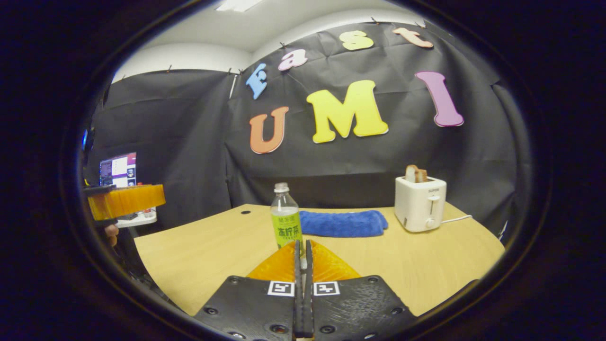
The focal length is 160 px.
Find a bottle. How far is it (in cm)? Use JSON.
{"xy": [285, 207], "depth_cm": 29.6}
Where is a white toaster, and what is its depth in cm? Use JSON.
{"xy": [419, 195], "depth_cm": 30.6}
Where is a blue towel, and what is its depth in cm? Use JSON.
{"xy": [362, 224], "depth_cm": 46.0}
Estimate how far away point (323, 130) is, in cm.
66.8
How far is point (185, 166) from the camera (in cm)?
88.4
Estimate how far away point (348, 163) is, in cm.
62.2
